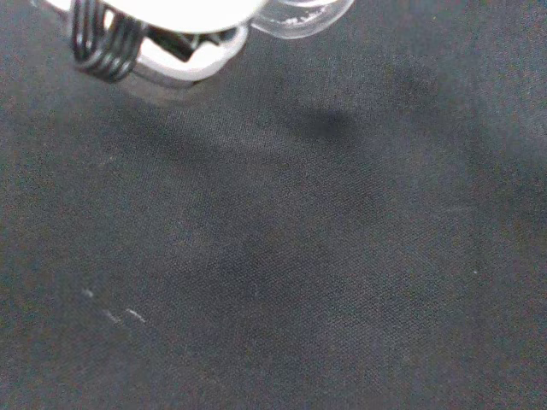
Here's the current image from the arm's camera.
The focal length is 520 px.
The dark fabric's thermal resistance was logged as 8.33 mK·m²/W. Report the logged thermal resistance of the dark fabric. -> 8.33 mK·m²/W
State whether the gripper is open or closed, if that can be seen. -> Can't tell from this view
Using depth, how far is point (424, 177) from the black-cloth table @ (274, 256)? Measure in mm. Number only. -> 58
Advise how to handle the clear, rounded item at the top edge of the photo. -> Hold it gently by its rim, without squeezing hard.
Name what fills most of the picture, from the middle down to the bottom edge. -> Dark woven cloth
